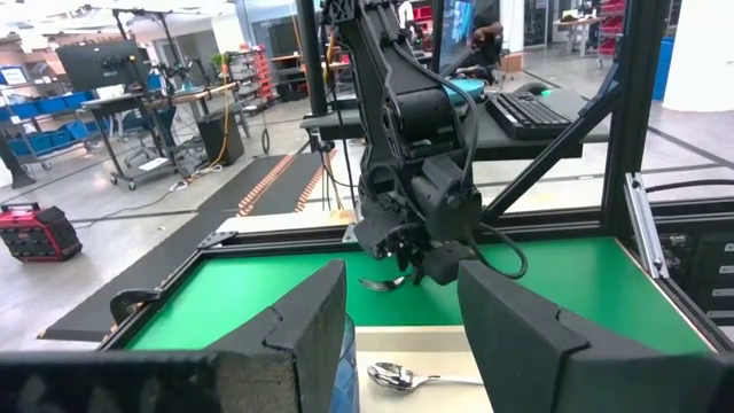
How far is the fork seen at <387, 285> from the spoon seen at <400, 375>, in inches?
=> ~7.0 inches
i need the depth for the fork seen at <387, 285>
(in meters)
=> ~0.561 meters
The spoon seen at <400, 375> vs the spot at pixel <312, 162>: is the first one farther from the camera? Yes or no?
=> No
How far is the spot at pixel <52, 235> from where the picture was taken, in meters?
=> ~2.814 meters
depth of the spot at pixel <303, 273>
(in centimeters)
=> ~63.3 centimeters
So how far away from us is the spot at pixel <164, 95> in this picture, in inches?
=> ~169.0 inches
